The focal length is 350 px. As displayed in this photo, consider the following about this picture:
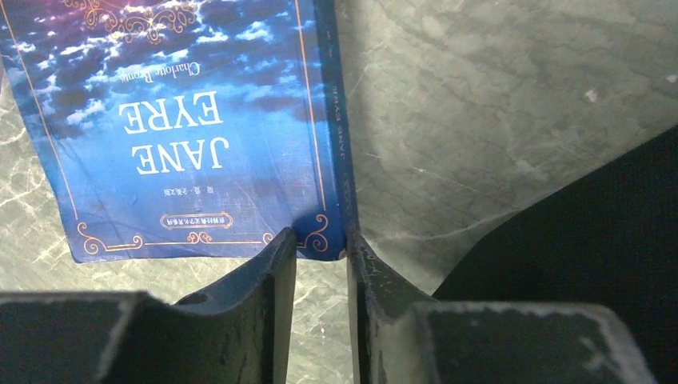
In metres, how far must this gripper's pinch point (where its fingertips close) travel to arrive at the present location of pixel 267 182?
0.033

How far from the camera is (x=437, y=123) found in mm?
142

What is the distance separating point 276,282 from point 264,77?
85 millimetres

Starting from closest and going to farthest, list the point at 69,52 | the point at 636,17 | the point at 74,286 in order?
the point at 636,17
the point at 69,52
the point at 74,286

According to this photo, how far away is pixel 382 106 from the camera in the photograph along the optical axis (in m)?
0.146

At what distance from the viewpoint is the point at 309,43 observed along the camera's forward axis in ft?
0.425

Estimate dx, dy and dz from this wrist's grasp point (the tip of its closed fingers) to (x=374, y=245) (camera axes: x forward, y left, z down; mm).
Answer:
(18, -24, 7)

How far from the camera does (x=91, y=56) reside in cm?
15.1

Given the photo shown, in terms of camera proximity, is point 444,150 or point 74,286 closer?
point 444,150

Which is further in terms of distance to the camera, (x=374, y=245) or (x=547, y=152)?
(x=374, y=245)

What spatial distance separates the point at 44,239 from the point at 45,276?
0.113ft

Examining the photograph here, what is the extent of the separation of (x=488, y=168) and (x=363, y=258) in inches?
2.82

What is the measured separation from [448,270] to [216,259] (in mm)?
130

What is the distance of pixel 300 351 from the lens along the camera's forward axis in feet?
0.671

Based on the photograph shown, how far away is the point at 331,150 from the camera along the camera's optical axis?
0.457 feet

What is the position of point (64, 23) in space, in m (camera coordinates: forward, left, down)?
(0.149, 0.119, -0.074)

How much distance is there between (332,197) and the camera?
14.3 cm

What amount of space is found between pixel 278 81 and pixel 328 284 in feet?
0.346

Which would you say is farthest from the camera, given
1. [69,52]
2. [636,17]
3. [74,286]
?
[74,286]

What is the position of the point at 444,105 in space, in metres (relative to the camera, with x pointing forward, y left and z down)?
(0.139, -0.043, -0.036)

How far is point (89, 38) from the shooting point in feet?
0.487

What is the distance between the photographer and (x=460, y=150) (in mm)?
142

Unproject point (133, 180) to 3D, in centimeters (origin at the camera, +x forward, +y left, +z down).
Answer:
(16.2, 9.7, -0.6)

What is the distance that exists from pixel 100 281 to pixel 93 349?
10.32 inches

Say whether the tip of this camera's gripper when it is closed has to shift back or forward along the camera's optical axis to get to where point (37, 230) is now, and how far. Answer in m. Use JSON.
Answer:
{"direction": "forward", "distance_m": 0.098}

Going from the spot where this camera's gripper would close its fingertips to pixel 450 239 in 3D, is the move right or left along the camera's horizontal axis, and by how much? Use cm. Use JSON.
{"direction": "right", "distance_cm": 5.7}

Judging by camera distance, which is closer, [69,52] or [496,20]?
[496,20]
